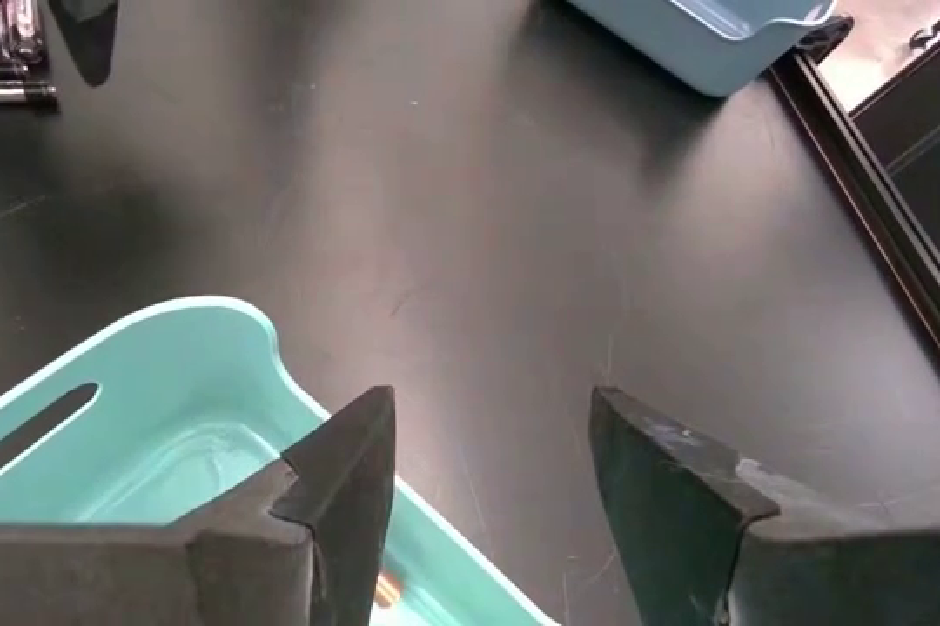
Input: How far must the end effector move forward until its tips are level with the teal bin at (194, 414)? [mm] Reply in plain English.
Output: The approach-axis offset between the TCP and the teal bin at (194, 414) is 101 mm.
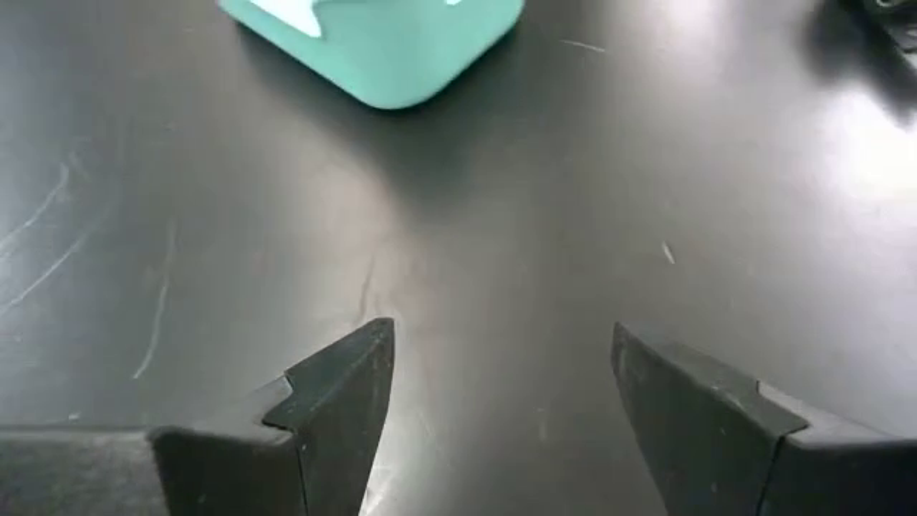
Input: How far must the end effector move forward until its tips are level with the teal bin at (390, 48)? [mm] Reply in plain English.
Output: The approach-axis offset between the TCP and the teal bin at (390, 48) is 150 mm.
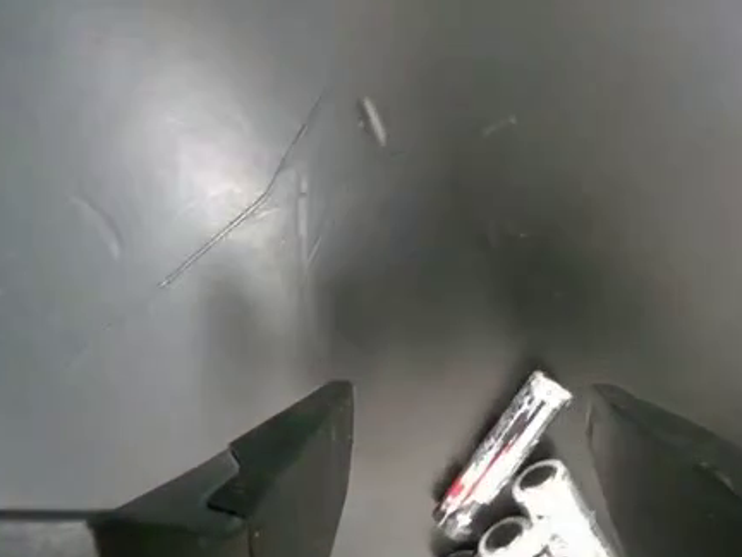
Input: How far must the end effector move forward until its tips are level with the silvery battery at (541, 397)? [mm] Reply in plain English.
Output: The approach-axis offset between the TCP and the silvery battery at (541, 397) is 17 mm.
